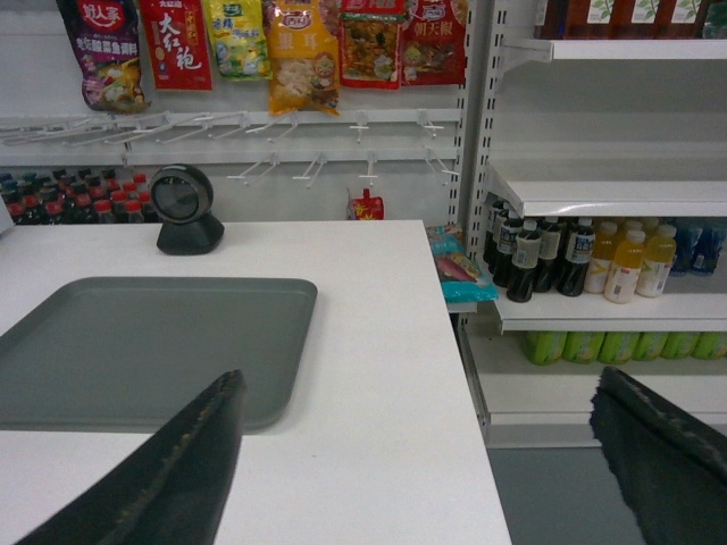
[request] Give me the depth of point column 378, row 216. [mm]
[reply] about 1243mm
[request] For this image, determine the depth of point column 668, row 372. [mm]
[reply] about 1263mm
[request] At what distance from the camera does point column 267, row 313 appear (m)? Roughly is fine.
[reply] about 0.56m
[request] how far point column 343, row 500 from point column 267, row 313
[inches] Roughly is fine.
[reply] about 11in
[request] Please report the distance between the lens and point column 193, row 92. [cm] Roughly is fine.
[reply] about 112cm
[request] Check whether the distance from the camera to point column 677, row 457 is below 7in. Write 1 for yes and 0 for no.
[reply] 1
